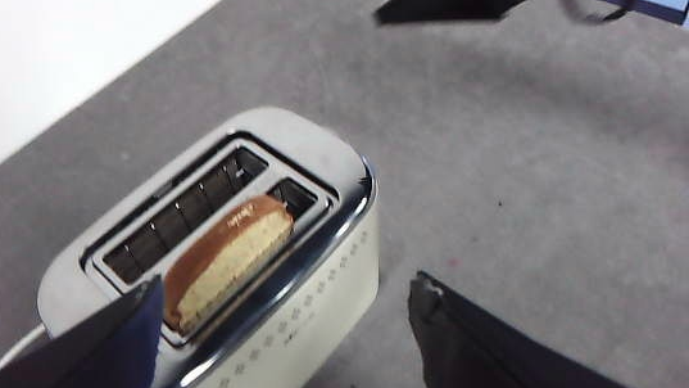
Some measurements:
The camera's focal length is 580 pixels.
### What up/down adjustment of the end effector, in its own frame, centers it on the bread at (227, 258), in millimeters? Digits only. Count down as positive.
109

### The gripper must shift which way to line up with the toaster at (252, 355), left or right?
left

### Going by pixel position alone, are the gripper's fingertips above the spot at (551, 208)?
no

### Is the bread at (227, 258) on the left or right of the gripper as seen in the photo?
left

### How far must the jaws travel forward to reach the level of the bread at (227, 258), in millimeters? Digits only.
216

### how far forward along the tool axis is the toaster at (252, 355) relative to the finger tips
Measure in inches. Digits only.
8

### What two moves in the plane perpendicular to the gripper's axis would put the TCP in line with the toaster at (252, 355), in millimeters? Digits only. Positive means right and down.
(-25, 183)

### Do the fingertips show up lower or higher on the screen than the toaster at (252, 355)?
higher

